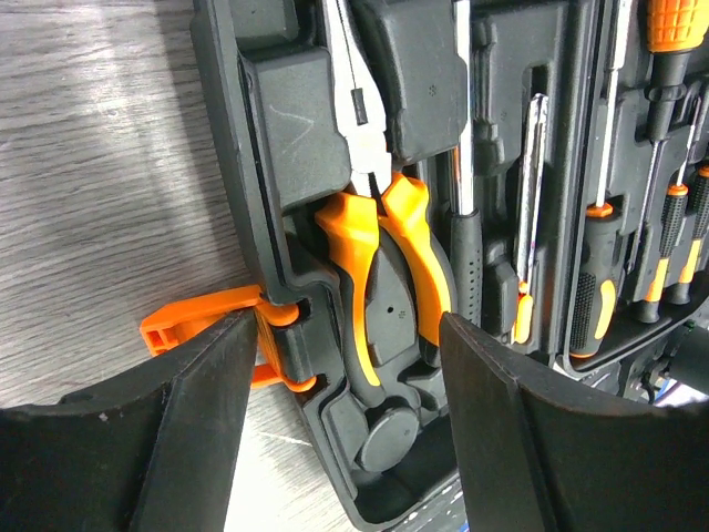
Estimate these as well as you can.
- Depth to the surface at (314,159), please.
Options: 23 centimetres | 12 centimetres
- 12 centimetres
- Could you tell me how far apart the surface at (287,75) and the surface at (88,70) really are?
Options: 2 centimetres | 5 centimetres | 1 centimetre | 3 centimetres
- 5 centimetres
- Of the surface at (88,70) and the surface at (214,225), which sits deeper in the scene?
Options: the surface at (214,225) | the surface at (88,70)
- the surface at (214,225)
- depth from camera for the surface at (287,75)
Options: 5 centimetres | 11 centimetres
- 11 centimetres
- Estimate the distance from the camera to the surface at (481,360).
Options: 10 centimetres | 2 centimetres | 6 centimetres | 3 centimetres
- 10 centimetres
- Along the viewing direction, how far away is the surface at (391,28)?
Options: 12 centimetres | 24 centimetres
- 12 centimetres
